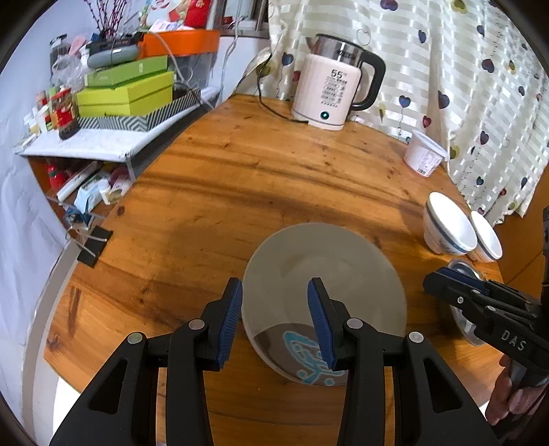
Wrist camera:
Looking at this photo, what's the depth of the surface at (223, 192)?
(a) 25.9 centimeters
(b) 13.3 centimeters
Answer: a
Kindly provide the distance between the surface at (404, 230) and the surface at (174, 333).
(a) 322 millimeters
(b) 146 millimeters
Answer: a
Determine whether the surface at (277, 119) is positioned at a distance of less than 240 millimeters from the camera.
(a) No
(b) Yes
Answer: a
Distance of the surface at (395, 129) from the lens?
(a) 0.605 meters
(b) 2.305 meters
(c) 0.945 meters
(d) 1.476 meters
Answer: a
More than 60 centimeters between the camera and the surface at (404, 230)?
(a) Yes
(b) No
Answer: b
